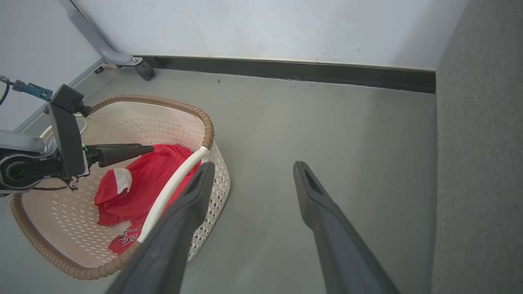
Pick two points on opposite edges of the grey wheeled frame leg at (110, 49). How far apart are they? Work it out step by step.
True size ≈ 31.5 cm
Edges: (68, 14), (148, 80)
Size in the image = √((148 − 68)² + (80 − 14)²) = 104 px
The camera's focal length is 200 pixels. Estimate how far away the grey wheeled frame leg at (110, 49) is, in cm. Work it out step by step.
Depth = focal length × true size / size in the image = 200 × 31.5 / 104 = 60.6 cm
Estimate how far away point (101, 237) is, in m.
0.317
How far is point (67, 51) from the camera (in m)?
0.613
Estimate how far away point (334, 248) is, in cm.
6.5
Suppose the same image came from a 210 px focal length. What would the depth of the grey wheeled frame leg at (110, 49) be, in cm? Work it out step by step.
Depth = focal length × true size / size in the image = 210 × 31.5 / 104 = 63.6 cm
